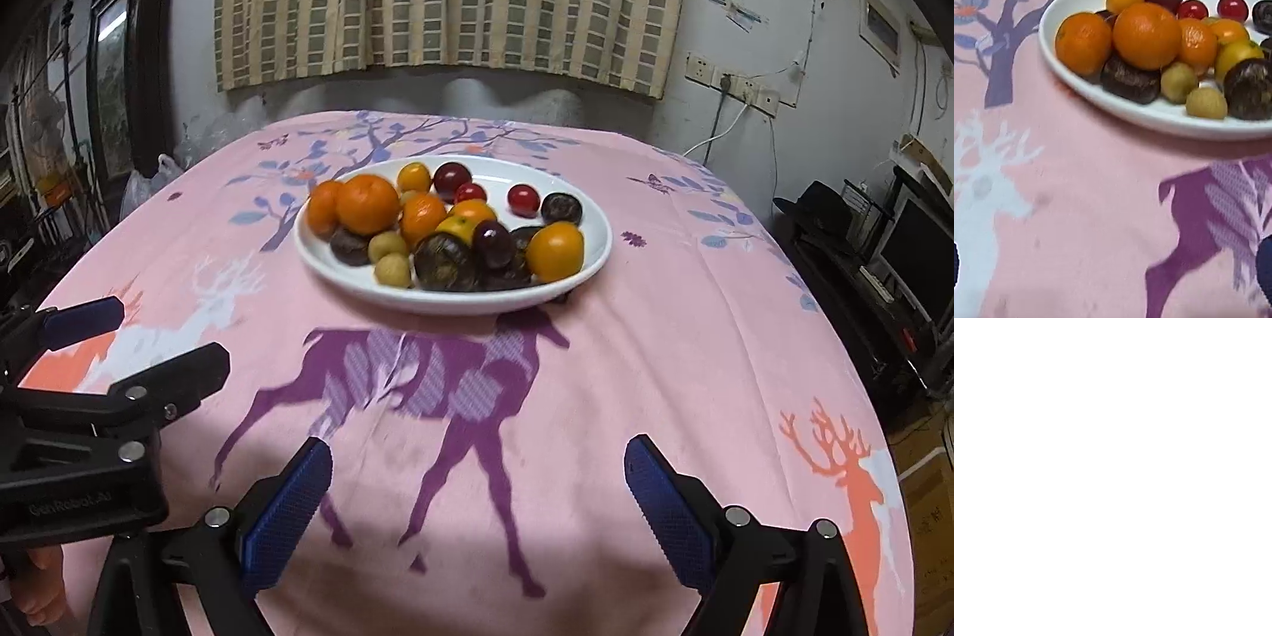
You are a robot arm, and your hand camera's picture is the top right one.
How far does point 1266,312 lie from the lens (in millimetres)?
161

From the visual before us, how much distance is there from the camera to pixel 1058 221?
0.643 ft

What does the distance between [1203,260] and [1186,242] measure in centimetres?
1.3

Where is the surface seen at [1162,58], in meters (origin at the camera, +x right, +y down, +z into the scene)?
(0.032, -0.064, 0.228)

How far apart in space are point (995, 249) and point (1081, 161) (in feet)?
0.244

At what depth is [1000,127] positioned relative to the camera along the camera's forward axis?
0.244 m

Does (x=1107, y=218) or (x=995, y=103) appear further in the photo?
(x=995, y=103)

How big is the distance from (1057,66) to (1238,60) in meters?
0.121

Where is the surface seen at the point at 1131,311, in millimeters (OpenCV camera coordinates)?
(9, 73, 165)

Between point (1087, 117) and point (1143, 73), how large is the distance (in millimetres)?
48

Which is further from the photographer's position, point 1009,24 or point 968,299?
point 1009,24

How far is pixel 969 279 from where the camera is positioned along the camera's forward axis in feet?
0.566

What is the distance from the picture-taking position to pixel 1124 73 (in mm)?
235

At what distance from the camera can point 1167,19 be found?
22.2 cm

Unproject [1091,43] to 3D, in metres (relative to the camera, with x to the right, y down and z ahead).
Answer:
(-0.014, -0.075, 0.231)

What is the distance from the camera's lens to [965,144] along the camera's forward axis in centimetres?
23.3

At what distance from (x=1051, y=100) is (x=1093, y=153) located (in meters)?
0.059

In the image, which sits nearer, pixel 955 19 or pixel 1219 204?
pixel 1219 204

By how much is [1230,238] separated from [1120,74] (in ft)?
0.405

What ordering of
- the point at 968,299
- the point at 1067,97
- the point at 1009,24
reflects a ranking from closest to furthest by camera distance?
the point at 968,299, the point at 1067,97, the point at 1009,24

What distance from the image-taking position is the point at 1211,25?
0.878 ft

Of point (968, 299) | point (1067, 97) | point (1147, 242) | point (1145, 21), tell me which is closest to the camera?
point (968, 299)

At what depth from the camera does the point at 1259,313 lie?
0.529 feet
